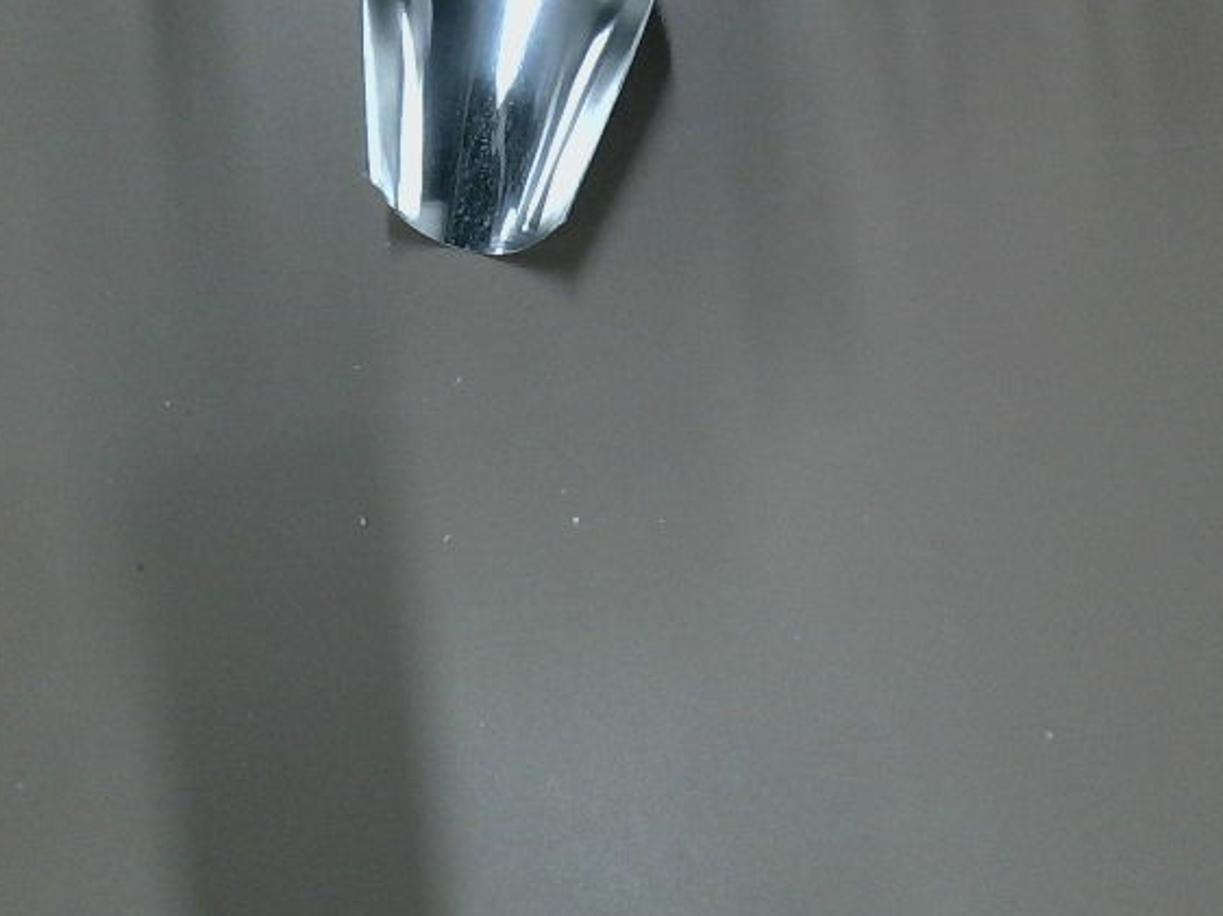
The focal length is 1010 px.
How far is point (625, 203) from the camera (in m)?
0.36
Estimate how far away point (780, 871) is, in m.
0.36
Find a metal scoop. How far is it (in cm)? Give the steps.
Pixel: (505, 16)
Opposite edges: (366, 81), (621, 81)
Size in pixels = 621 - 366 = 255 px
Actual size ≈ 8.5 cm
Depth = focal length × actual size / size in pixels = 1010 × 8.5 / 255 = 33.7 cm
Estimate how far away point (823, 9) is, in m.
0.36
